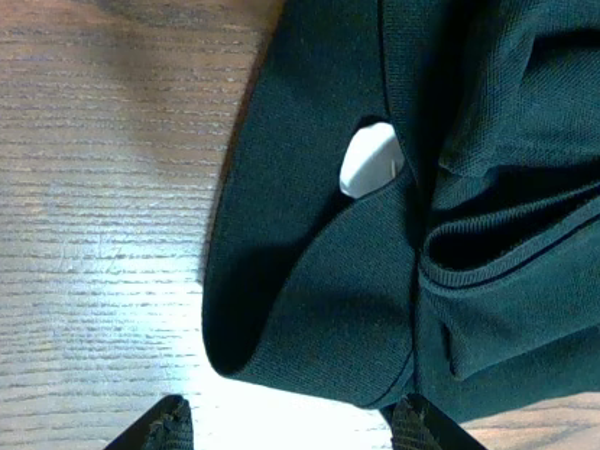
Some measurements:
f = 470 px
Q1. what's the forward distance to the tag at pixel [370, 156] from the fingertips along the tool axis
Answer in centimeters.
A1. 9.3 centimeters

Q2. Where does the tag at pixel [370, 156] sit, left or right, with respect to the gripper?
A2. Right

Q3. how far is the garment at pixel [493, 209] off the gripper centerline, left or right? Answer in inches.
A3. Right by 2.6 inches

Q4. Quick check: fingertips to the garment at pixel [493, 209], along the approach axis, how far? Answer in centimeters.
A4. 7.2 centimeters

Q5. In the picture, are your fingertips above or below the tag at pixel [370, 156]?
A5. Below

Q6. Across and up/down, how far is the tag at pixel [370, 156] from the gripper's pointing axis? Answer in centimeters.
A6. Right by 2.7 centimeters, then up by 2.9 centimeters

